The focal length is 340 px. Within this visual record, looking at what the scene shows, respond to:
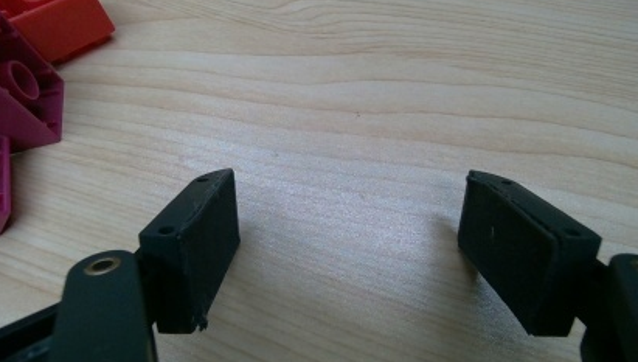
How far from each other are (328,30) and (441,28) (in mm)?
51

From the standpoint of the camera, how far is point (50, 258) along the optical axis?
4.00 inches

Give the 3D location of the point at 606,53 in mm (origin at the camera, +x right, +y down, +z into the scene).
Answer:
(124, -55, 144)

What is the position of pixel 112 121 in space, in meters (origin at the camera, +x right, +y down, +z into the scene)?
(-0.077, -0.022, 0.126)

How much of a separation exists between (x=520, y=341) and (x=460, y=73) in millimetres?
99

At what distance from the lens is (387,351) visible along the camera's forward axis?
0.294 ft

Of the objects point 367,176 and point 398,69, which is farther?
point 398,69

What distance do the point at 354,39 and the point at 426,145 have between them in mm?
60

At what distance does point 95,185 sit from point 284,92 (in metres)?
0.074

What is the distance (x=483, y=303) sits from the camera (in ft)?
0.313

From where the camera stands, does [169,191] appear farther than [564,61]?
No

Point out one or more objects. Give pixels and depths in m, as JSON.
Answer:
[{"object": "magenta brick", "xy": [17, 100], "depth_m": 0.111}, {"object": "red brick", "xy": [59, 20], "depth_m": 0.128}]

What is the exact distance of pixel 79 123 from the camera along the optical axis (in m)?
0.126

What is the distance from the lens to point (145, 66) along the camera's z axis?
0.140 meters

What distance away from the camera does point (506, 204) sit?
0.239ft

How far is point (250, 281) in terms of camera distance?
0.098m

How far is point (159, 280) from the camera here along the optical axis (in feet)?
0.207

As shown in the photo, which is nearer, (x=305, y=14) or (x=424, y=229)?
(x=424, y=229)
